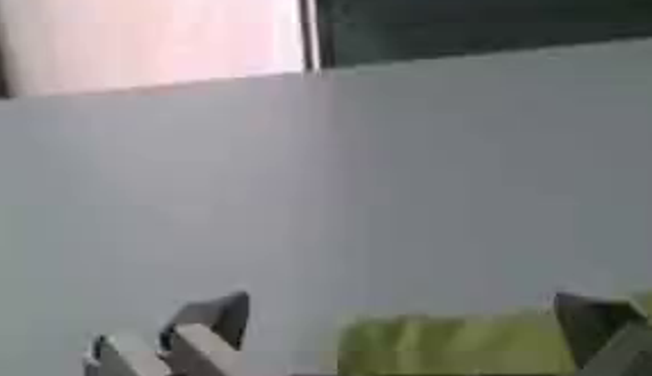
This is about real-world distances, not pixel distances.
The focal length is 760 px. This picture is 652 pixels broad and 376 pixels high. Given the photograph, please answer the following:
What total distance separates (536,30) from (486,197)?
1141mm

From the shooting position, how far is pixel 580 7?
137.8 centimetres

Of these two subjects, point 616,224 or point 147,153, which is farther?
point 147,153

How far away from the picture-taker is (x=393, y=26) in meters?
1.38

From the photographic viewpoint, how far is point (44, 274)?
322mm

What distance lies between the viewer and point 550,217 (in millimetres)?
327

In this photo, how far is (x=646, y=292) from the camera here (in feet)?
0.91

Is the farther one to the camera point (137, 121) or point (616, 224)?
point (137, 121)

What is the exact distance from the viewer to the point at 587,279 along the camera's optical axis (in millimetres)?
289

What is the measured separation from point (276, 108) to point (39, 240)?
15.9 cm

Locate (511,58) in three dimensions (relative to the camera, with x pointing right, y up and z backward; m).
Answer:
(0.123, 0.087, -0.489)

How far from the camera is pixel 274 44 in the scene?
1.64 metres

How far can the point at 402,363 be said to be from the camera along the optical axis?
256 mm

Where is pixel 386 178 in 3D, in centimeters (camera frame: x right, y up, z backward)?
(3.0, 0.5, -36.6)

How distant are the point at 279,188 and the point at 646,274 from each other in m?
0.17

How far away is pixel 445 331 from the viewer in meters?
0.27

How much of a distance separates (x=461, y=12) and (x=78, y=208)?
1120 millimetres

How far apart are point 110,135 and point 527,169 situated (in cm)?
23.2

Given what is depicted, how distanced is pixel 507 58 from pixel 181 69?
4.175ft

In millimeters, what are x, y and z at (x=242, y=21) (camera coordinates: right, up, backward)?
(-179, 362, -1615)
